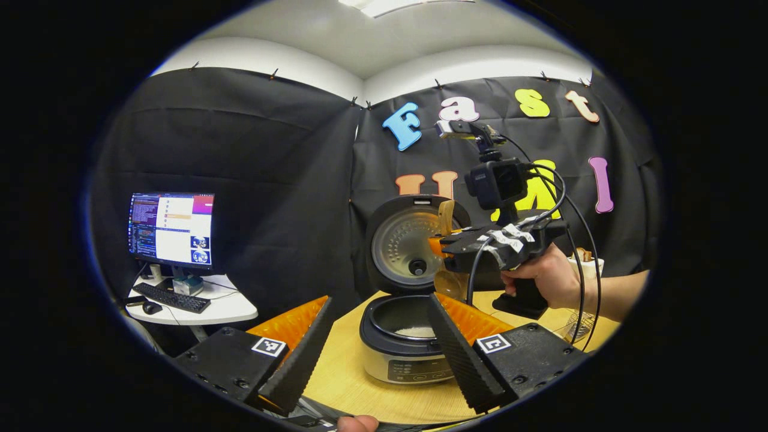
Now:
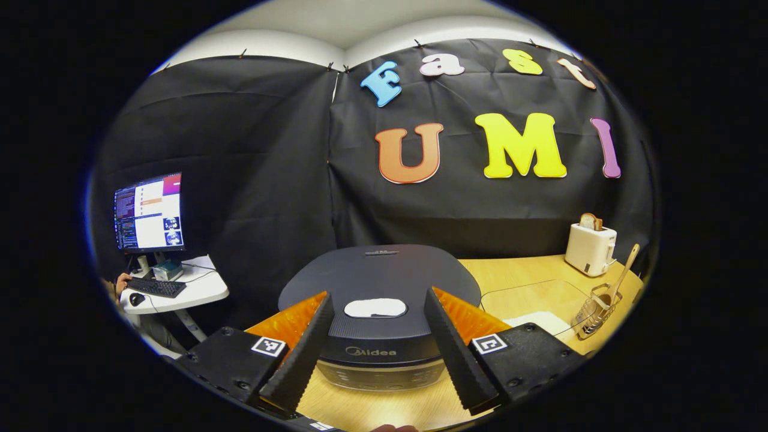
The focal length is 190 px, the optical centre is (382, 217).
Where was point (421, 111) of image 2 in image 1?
[438, 158]
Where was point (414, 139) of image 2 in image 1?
[431, 186]
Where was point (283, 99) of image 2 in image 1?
[311, 133]
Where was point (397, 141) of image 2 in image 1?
[416, 186]
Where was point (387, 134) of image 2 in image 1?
[406, 179]
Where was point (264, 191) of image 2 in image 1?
[289, 222]
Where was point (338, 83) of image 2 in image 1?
[361, 120]
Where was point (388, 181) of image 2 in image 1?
hidden
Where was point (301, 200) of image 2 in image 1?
[323, 233]
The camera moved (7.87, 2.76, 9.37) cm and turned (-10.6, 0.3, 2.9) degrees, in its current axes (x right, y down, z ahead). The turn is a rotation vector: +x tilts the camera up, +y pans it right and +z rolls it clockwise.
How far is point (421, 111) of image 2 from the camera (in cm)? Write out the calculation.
In image 1: (438, 158)
Lens distortion: too large to triangulate
Estimated depth ≈ 68.6 cm
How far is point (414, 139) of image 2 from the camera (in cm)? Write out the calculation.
In image 1: (431, 186)
Lens distortion: too large to triangulate
Estimated depth ≈ 72.1 cm
